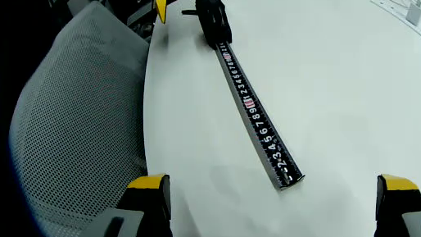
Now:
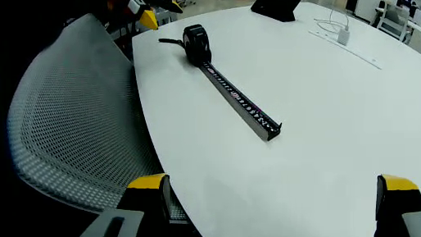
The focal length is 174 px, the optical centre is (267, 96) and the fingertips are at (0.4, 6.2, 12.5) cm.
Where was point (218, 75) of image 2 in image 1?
[233, 61]
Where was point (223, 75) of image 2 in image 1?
[238, 62]
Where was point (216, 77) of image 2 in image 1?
[229, 64]
